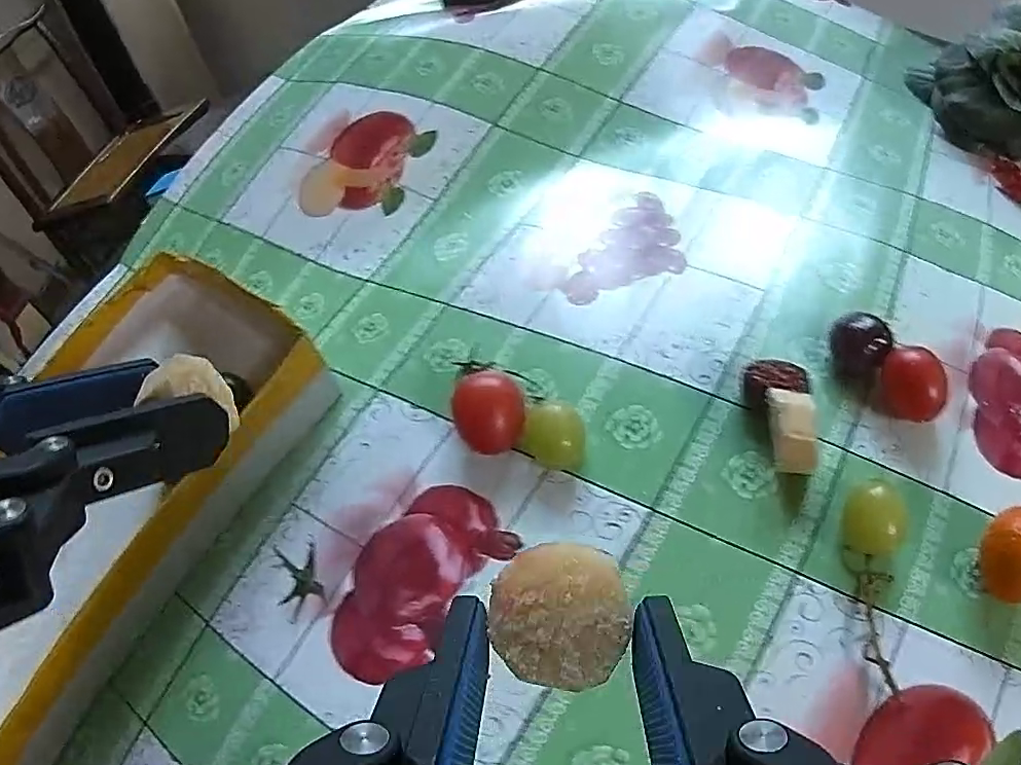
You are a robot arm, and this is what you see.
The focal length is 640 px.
[request] After releasing the dark date, which way in the camera image should the wrist move to get to the tomato located at (x=487, y=411), right or left?
[reply] Left.
[request] A lid slides in horizontally and hides the pale chunk only after hiding the green grape located at (x=554, y=434). From which side of the image does it enter: right or left?
[reply] Left.
[request] Drawing a vertical line through the dark date, how many of the green grape located at (x=554, y=434) and the dark date lie strictly to its left in the picture: one or none?
[reply] One.
[request] If the tomato located at (x=487, y=411) were mistakenly moved to exactly where the plum is, would it shift to the right or left?
[reply] Right.
